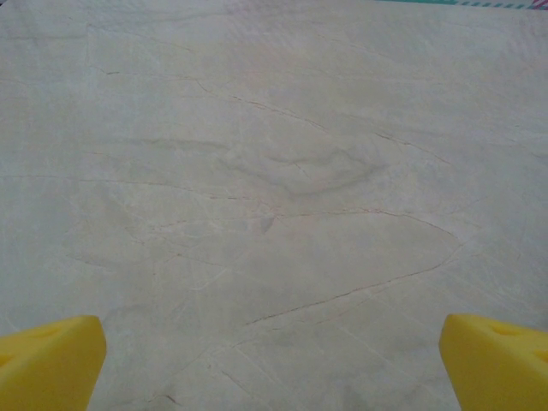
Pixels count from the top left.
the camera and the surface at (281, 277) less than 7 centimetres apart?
no

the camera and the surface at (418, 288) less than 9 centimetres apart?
no

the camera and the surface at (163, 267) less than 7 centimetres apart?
no

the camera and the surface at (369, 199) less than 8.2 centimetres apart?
no

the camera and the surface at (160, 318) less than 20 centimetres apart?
yes

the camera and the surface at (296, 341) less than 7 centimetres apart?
no

